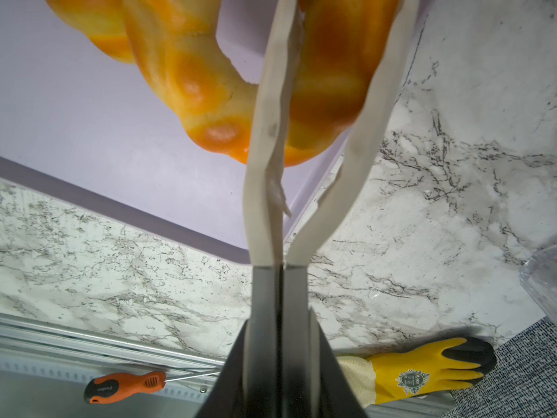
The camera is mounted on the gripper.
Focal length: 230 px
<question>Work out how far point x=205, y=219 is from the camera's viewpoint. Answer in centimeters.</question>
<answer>I'd say 21.3 cm.</answer>
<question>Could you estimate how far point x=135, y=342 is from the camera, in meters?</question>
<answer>That's 0.320 m.</answer>
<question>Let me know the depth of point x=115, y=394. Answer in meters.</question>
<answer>Looks like 0.326 m.</answer>
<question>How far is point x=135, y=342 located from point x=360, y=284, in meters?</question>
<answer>~0.300 m</answer>
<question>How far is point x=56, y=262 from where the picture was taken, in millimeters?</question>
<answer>It's roughly 245 mm from the lens.</answer>
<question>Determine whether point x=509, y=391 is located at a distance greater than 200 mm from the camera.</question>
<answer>yes</answer>
